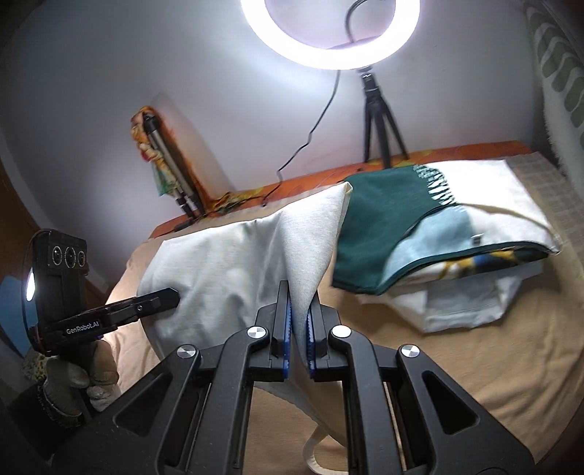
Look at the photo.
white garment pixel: (237, 270)
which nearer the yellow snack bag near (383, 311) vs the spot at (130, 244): can't see any yellow snack bag
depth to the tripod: 12.8in
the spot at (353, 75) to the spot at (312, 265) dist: 15.8in
